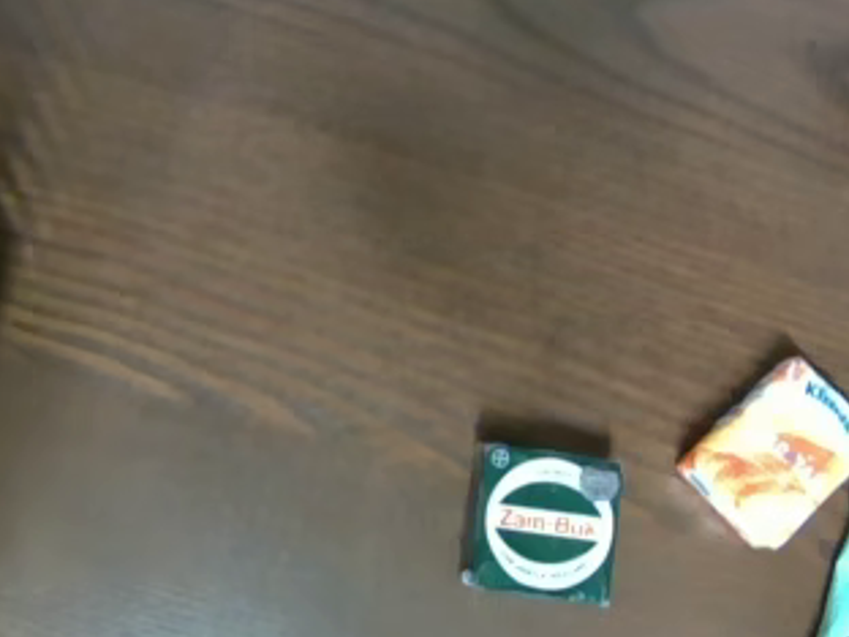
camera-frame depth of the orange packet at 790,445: 39.3 cm
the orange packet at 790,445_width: 7.6 cm
